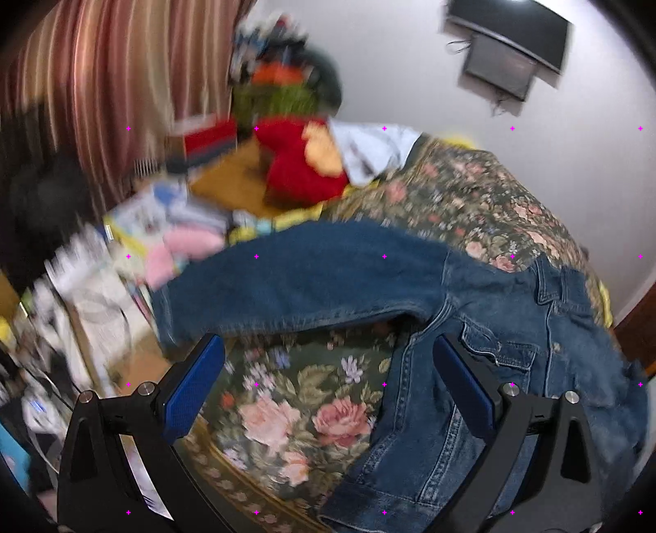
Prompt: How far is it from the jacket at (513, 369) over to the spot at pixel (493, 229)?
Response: 11.9 inches

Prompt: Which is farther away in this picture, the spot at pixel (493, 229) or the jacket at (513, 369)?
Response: the spot at pixel (493, 229)

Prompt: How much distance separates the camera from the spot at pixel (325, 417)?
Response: 8.7 inches

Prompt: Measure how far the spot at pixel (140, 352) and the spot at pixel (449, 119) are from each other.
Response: 68.2 inches

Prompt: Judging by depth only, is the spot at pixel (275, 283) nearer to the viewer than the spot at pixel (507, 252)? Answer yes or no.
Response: yes

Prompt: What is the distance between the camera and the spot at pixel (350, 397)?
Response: 9.1 inches

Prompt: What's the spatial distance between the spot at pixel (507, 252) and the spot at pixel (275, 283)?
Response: 17.5 inches

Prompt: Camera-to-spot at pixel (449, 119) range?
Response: 48.3 inches

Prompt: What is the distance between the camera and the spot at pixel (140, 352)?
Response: 12.1 inches

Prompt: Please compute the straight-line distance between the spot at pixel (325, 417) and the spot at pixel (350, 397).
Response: 1.3 inches

